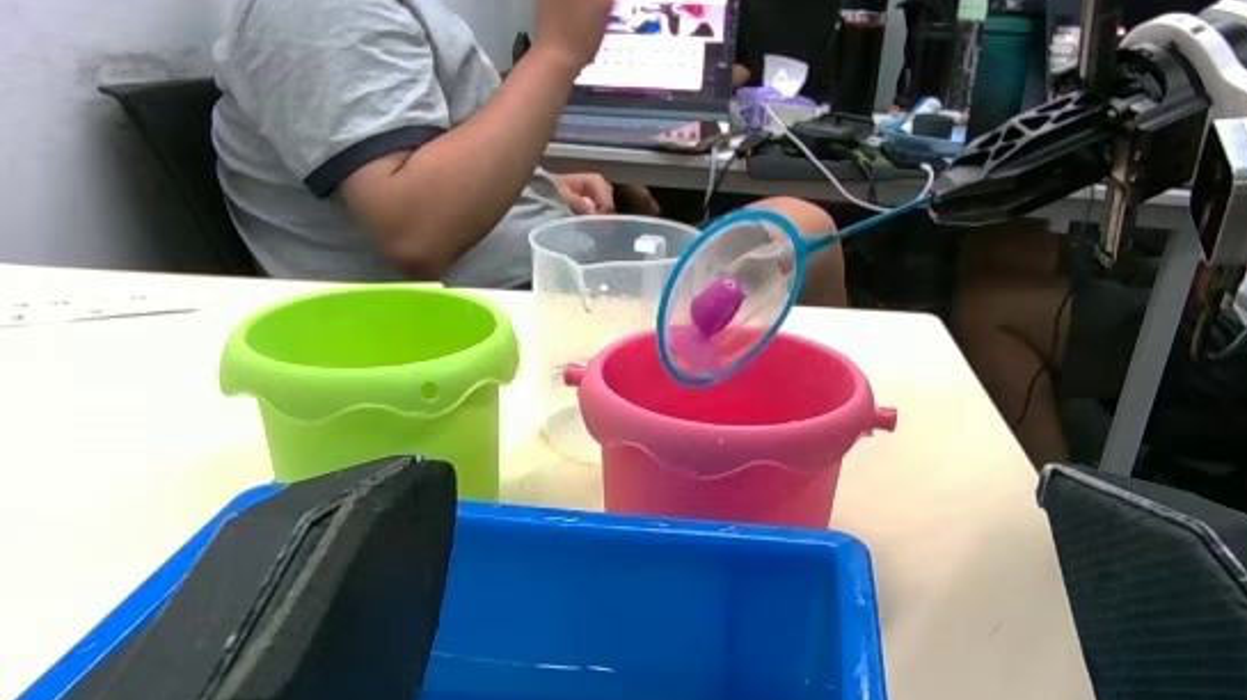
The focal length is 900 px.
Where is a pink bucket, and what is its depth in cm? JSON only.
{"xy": [749, 447], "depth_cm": 32.8}
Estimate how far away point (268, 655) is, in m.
0.058
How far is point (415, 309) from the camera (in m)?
0.455
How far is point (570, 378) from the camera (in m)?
0.391
